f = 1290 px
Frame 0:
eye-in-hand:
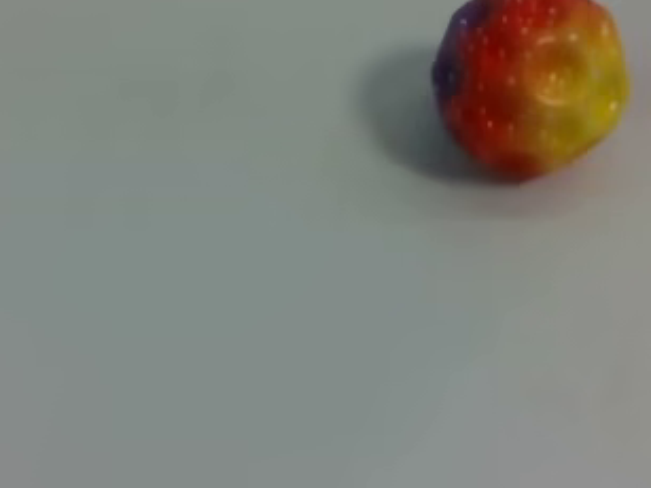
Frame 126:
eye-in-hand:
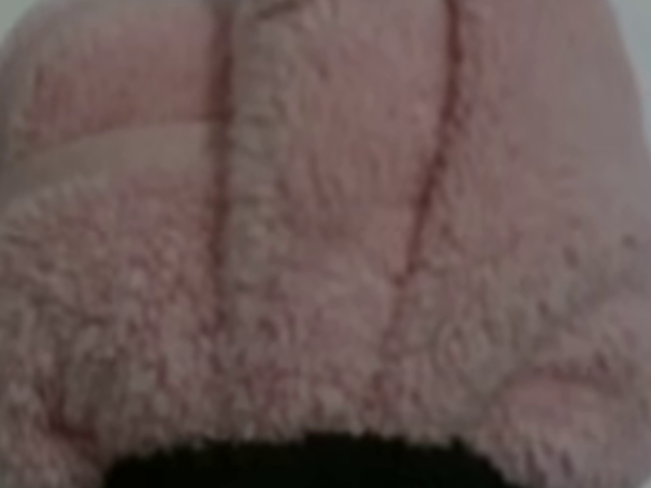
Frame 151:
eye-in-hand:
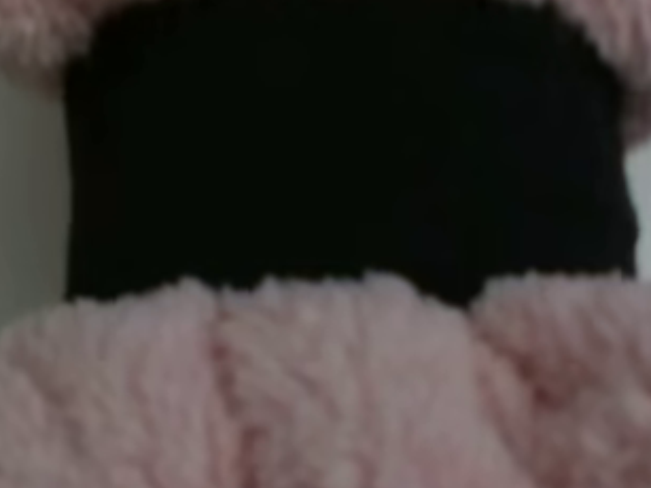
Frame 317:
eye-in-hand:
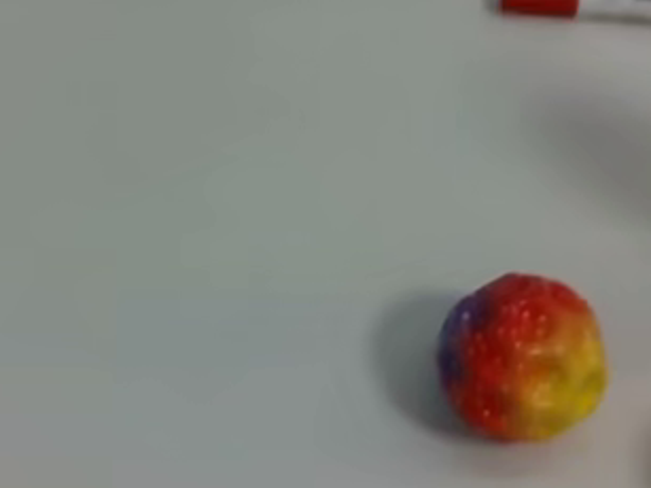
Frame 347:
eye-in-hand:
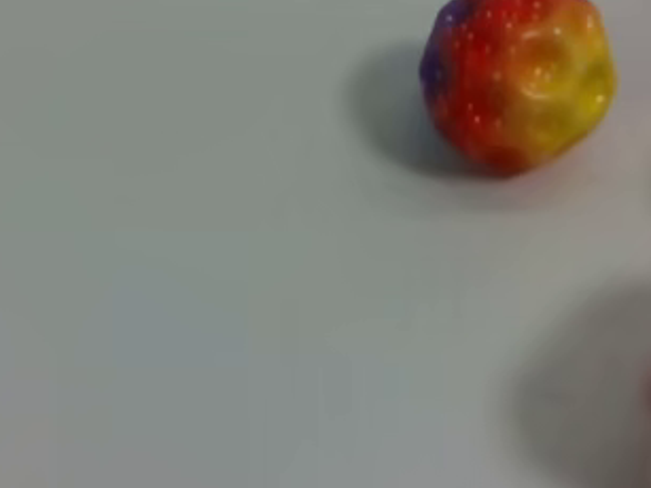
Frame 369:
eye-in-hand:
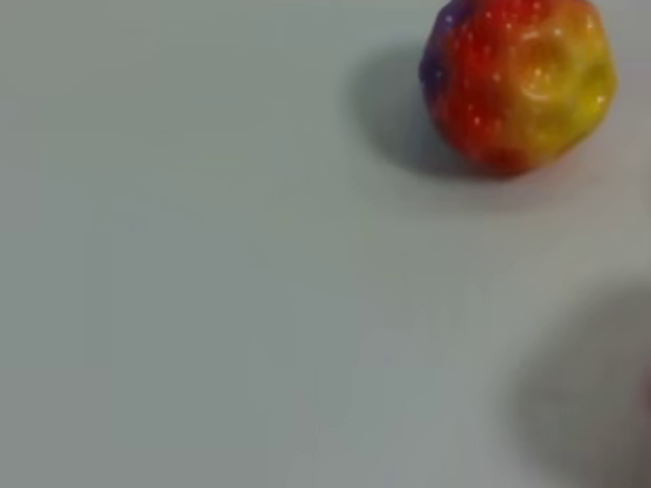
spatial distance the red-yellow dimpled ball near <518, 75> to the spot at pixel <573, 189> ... 5.6 centimeters
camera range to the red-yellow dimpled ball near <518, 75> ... 43.2 centimeters
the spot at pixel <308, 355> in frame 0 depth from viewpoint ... 42.1 centimeters
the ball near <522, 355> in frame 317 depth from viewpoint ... 49.1 centimeters
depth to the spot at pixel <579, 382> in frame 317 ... 49.8 centimeters
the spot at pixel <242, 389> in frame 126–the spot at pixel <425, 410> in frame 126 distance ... 2.1 centimeters
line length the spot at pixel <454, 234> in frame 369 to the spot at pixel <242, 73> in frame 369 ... 11.3 centimeters
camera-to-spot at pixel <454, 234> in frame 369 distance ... 45.3 centimeters
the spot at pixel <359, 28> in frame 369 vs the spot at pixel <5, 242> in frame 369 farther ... the spot at pixel <359, 28> in frame 369
